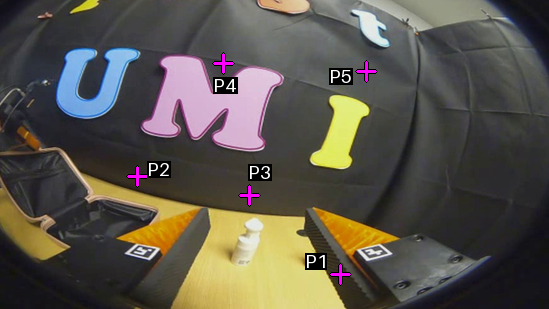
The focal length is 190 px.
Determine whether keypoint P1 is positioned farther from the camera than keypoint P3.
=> nope
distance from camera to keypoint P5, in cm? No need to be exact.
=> 60 cm
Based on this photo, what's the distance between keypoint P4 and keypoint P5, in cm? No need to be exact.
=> 53 cm
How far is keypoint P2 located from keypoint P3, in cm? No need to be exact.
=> 40 cm
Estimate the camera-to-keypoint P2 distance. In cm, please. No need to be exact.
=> 52 cm
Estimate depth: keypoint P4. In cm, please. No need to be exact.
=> 49 cm
